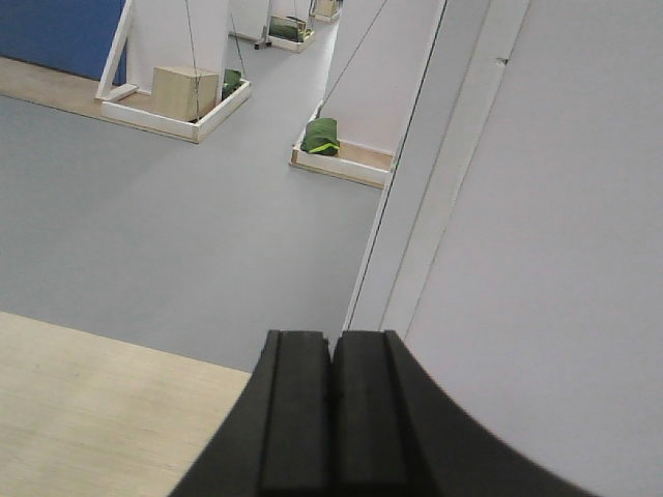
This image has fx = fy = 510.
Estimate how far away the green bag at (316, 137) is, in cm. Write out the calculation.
Real span ≈ 17.7 cm
Edge pixels: (304, 137), (336, 137)
Apparent span = 336 − 304 = 32 px
Distance from the camera = focal length × real span / apparent span = 510 × 17.7 / 32 = 282.1 cm
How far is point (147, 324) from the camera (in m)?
1.486
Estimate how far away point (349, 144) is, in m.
3.158
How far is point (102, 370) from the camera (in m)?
1.307
